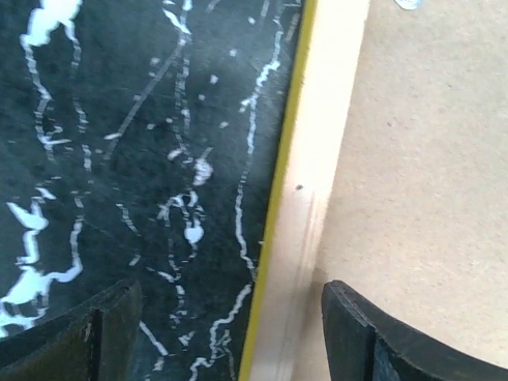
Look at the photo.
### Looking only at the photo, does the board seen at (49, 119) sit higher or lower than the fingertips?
Higher

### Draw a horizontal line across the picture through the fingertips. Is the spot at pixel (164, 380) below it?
Yes

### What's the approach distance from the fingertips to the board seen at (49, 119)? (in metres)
Roughly 0.043 metres

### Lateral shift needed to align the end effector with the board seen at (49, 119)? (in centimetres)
5.9 centimetres left

